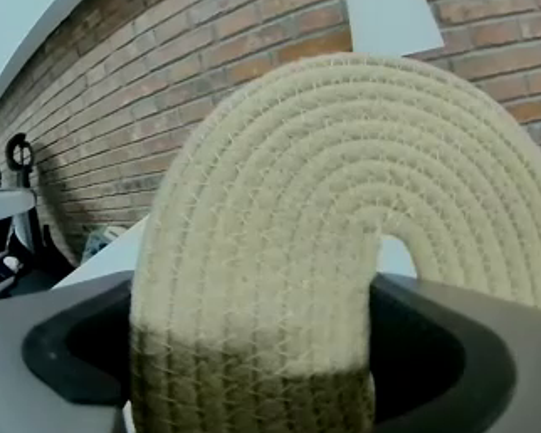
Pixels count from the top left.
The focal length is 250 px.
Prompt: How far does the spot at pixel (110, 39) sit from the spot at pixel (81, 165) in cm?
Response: 57.4 cm

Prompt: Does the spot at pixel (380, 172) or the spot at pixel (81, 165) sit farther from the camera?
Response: the spot at pixel (81, 165)

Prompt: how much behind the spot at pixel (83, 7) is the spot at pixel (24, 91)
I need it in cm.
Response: 30.0 cm

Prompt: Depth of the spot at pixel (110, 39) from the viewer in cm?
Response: 57.4 cm

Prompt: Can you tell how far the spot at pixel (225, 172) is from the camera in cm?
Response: 8.3 cm

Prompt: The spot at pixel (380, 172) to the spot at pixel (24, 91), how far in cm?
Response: 156.5 cm

